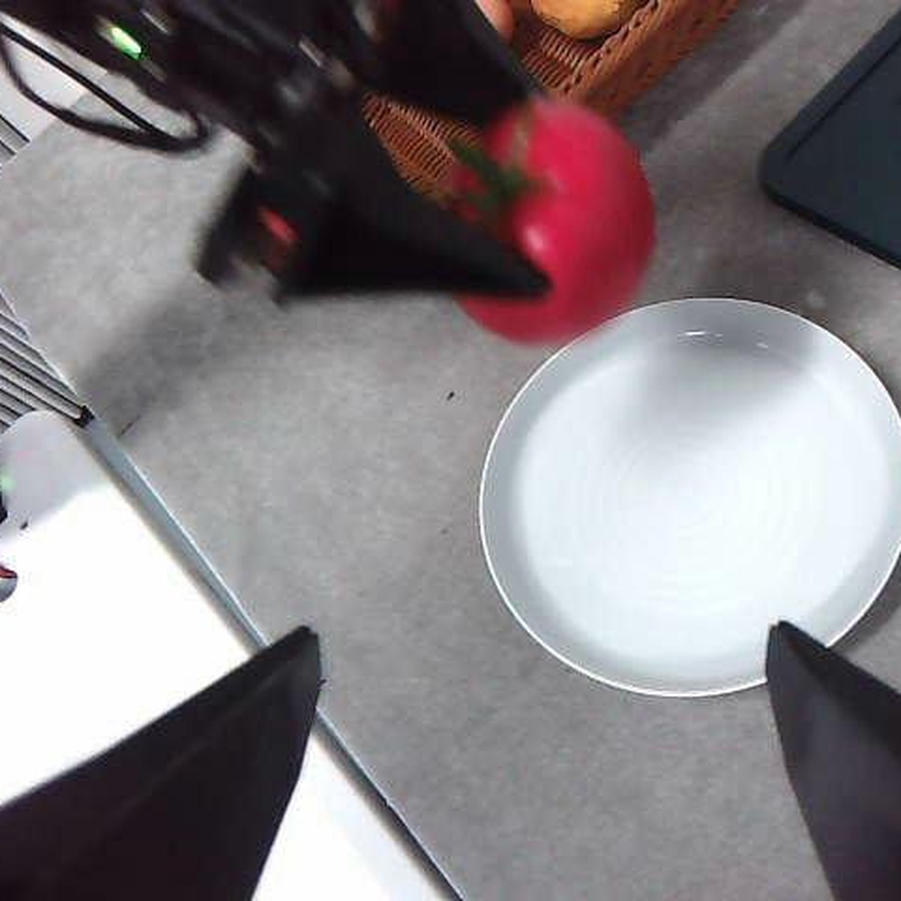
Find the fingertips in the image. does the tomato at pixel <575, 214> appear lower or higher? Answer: Higher.
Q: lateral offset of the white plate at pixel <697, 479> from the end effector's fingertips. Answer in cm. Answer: Right by 6.9 cm.
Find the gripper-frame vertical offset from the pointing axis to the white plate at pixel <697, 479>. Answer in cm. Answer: Down by 7.9 cm.
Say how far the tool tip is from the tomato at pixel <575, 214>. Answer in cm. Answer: 15.5 cm.
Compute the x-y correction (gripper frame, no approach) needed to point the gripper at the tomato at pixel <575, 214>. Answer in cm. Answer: Right by 0.9 cm; up by 4.7 cm.
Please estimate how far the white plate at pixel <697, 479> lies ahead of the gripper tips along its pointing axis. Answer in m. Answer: 0.246 m.
